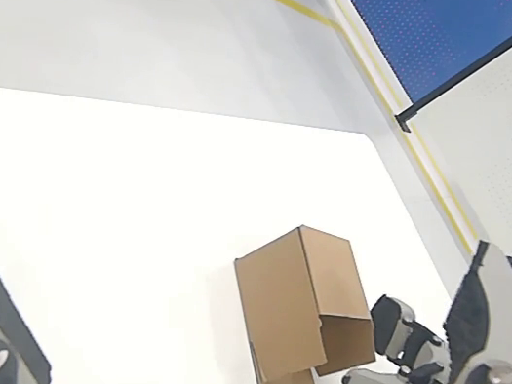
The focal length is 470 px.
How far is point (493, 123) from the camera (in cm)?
296.1
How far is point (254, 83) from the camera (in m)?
2.06
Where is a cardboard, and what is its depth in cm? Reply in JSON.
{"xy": [304, 306], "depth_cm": 38.6}
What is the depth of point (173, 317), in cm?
36.7
